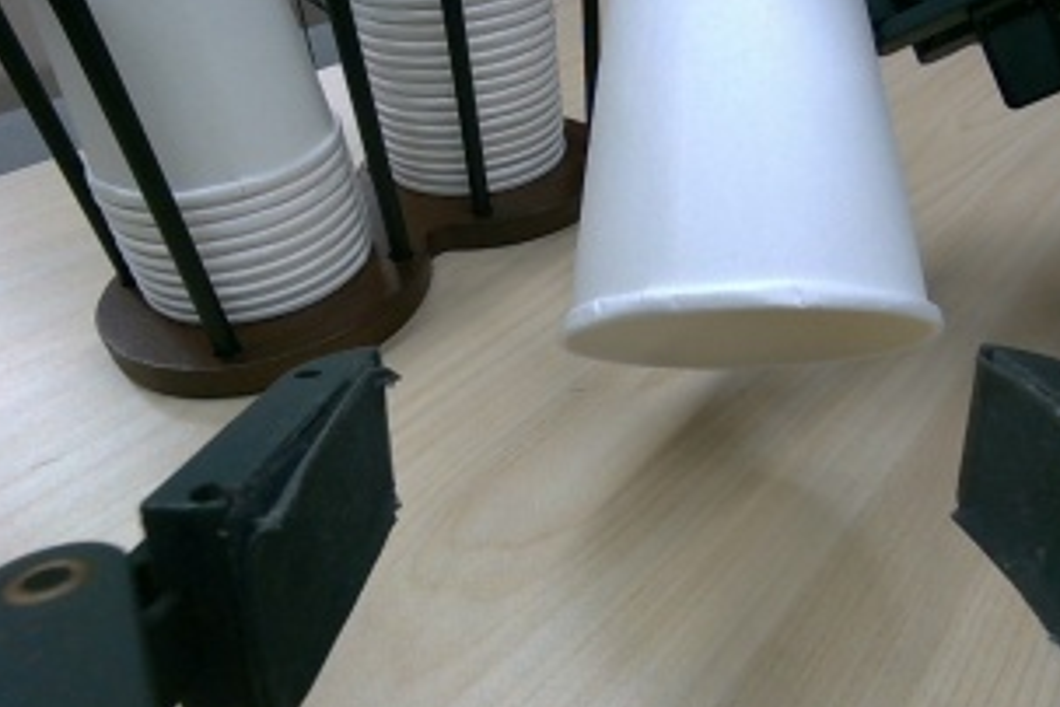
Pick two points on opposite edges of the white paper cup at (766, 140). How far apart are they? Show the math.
Actual size ≈ 5.6 cm
Endpoints: (592, 140), (890, 140)
Size in the image = 890 − 592 = 298 px
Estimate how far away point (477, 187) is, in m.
0.270
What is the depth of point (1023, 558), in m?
0.084
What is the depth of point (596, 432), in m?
0.203
